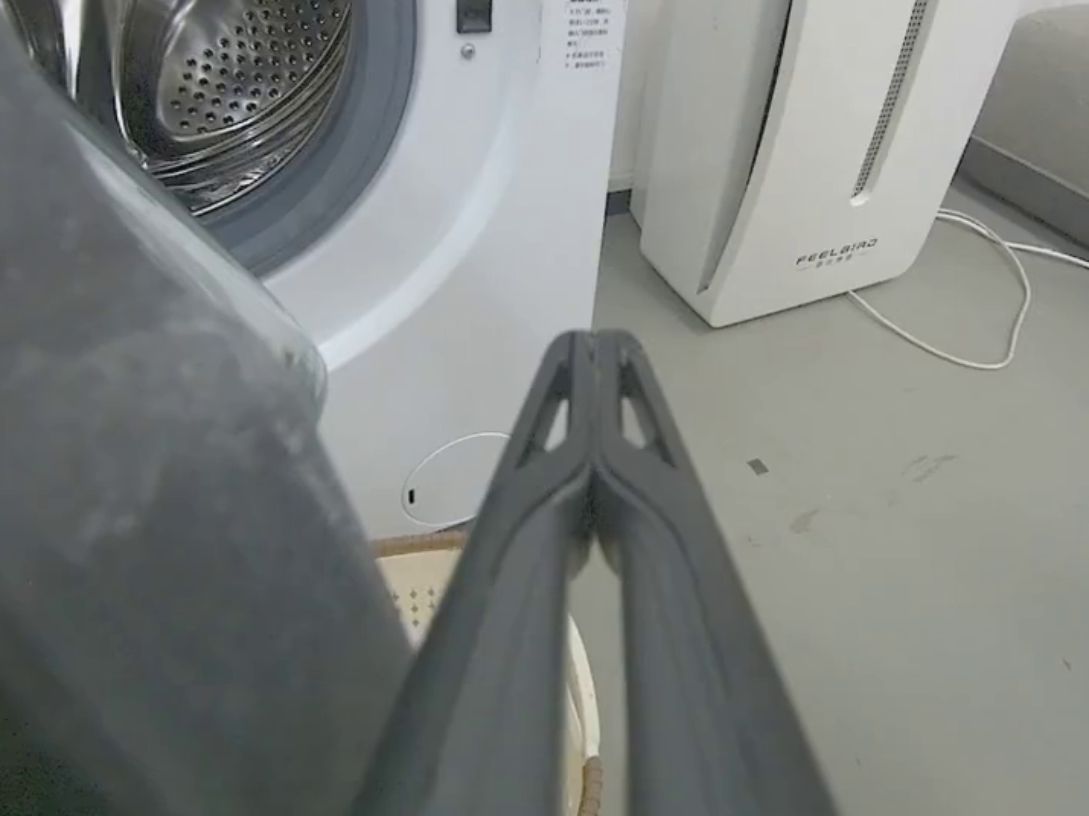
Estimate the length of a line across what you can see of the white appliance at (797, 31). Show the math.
Physical span ≈ 41.5 cm
Opposite edges: (666, 5), (993, 70)
Span in pixels = √((993 − 666)² + (70 − 5)²) = 333 px
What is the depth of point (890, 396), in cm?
94.4
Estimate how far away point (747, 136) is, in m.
0.859
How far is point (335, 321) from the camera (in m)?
0.518
